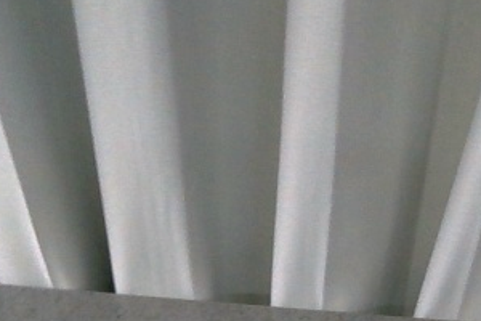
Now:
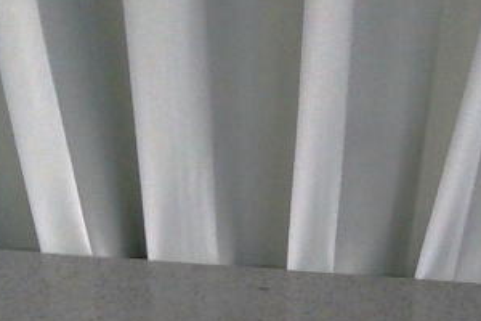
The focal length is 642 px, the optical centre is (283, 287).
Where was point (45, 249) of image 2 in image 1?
[1, 280]
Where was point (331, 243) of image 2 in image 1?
[320, 277]
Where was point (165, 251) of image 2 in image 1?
[134, 284]
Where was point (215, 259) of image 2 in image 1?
[190, 293]
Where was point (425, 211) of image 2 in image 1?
[427, 244]
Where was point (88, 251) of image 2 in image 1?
[48, 283]
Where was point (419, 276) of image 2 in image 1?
[419, 315]
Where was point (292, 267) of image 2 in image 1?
[276, 303]
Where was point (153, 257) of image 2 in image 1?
[120, 291]
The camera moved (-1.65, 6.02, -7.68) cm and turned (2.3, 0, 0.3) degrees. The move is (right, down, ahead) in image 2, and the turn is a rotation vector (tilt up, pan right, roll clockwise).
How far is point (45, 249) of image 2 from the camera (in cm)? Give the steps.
In image 1: (1, 280)
Lens distortion: small
With the camera's turn undone = (1, 280) rotated by (-2.3, 0, -0.3) degrees = (1, 307)
Parallax in y = 307 - 249 = 58 px
Pixels from centre = 307 - 287 = 20 px
Depth = (focal length × move down - pixels from centre × move ahead) / parallax = (642 × 6.02 - 20 × (-7.68)) / 58 = (3864.84 - (-153.6)) / 58 = 4018.44 / 58 = 69.3 cm
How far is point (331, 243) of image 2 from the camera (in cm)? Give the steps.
In image 1: (320, 277)
Lens distortion: small
With the camera's turn undone = (320, 277) rotated by (-2.3, 0, -0.3) degrees = (320, 303)
Parallax in y = 303 - 243 = 60 px
Pixels from centre = 303 - 287 = 16 px
Depth = (focal length × move down - pixels from centre × move ahead) / parallax = (642 × 6.02 - 16 × (-7.68)) / 60 = (3864.84 - (-122.88)) / 60 = 3987.72 / 60 = 66.5 cm
